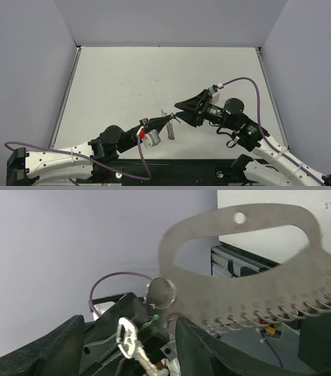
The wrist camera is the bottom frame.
Tell the distance of the fingers tips to the key seen at [136, 342]. Tell me briefly.
Around 3.1 cm, I'd say.
